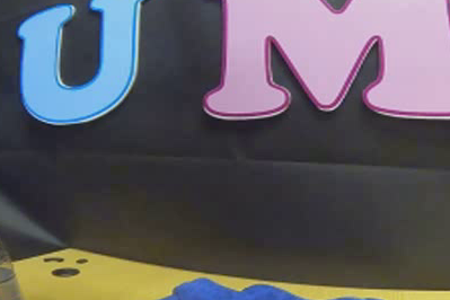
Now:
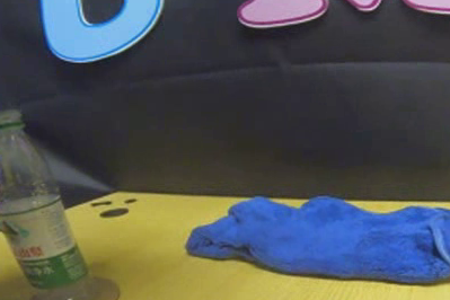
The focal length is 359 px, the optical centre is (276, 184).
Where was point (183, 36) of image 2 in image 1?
[150, 113]
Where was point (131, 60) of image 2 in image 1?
[97, 130]
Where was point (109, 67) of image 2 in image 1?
[76, 133]
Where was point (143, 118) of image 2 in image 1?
[103, 185]
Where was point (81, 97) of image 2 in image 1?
[46, 157]
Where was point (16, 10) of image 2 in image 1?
[0, 49]
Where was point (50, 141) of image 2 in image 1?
[9, 192]
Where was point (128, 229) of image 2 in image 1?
[78, 290]
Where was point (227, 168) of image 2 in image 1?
[177, 243]
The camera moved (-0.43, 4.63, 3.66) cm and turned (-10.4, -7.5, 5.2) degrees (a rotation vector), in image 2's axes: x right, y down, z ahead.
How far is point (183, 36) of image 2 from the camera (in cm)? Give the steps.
In image 1: (150, 113)
Lens distortion: too large to triangulate
Depth by eye ≈ 50.6 cm
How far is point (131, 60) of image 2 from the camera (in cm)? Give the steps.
In image 1: (97, 130)
Lens distortion: too large to triangulate
Depth by eye ≈ 54.7 cm
